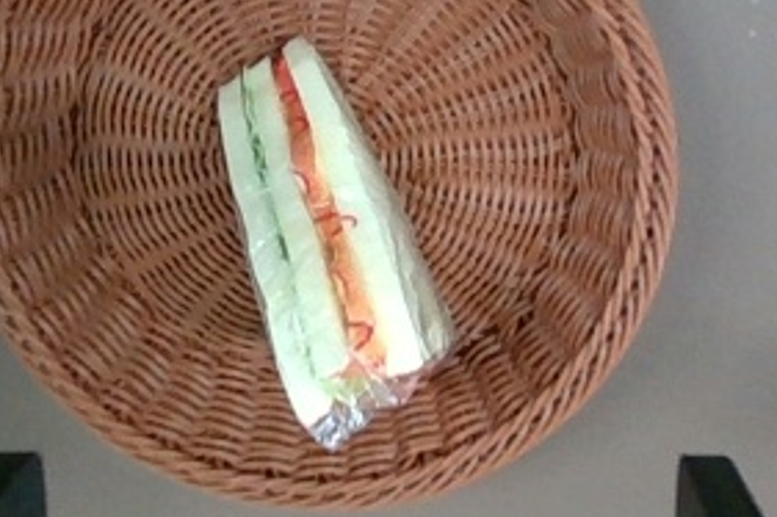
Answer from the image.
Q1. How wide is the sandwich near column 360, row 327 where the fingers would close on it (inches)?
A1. Around 2.3 in

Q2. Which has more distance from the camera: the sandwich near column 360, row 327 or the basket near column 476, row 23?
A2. The basket

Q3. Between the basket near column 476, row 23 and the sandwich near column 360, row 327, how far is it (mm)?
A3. Around 142 mm

